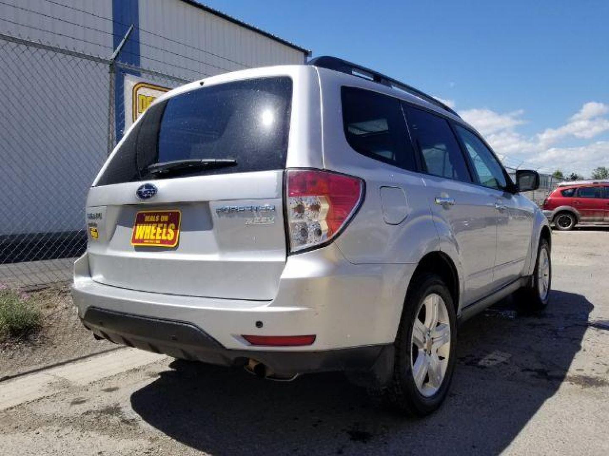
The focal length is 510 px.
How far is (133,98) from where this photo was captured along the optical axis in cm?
593

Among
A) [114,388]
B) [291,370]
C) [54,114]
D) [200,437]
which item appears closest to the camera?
[291,370]

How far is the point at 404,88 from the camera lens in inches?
143

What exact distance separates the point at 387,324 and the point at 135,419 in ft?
5.24

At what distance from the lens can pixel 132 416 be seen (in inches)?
119

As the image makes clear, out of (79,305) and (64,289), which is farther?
(64,289)

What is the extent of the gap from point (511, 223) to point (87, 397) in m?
3.63

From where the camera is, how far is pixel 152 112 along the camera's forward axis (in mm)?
3262

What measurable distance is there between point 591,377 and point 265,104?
296cm

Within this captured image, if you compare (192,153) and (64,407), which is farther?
(64,407)

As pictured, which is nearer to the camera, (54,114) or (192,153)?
(192,153)

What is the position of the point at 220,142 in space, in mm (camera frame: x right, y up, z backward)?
(-426, 439, -2604)

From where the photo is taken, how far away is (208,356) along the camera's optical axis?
2420 mm

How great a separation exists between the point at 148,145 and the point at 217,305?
120 cm

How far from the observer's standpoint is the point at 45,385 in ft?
11.6

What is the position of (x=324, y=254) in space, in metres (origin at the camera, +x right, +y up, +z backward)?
(0.09, -0.12, -2.26)

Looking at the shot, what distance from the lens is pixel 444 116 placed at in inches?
154

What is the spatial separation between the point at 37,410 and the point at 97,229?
46.9 inches

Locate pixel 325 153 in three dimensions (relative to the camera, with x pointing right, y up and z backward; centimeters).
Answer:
(10, 35, -239)

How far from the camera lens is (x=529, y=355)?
4.05 meters

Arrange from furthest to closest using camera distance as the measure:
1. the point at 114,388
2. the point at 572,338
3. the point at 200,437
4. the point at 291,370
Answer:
the point at 572,338 > the point at 114,388 > the point at 200,437 > the point at 291,370

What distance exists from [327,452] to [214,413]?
806mm

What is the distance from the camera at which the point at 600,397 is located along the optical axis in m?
3.23
